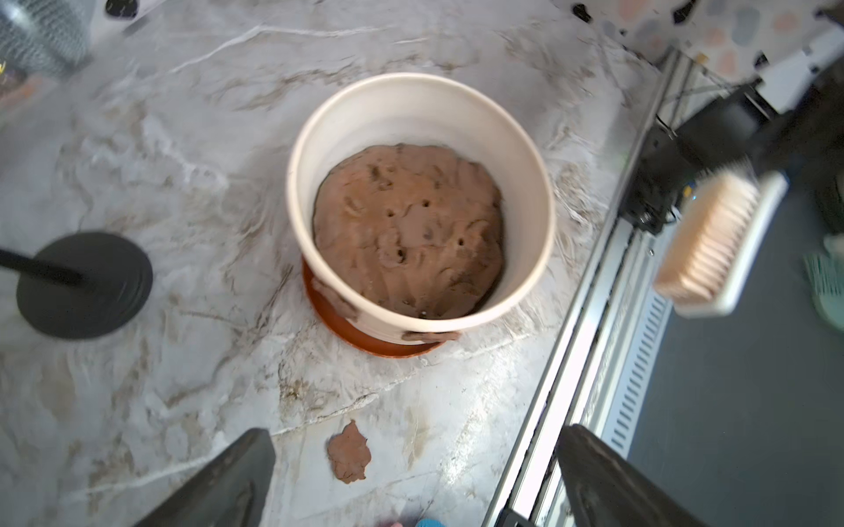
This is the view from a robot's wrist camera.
Estimate the gripper-frame move that brings the fingertips to the scrub brush at x=728, y=213.
[a] 20 centimetres to the left, then 4 centimetres down, then 12 centimetres forward [b] 20 centimetres to the left, then 4 centimetres up, then 12 centimetres forward [c] 20 centimetres to the right, then 4 centimetres up, then 12 centimetres forward [d] 20 centimetres to the right, then 4 centimetres down, then 12 centimetres forward
=> c
How far in front of the tool tip does the black stand at x=86, y=282 sit along the gripper's axis, ignoring sideways offset?
[a] 21 centimetres [b] 40 centimetres
=> a
Side offset from my fingertips to the black stand at x=86, y=282?
[a] 34 centimetres to the right [b] 34 centimetres to the left
=> b
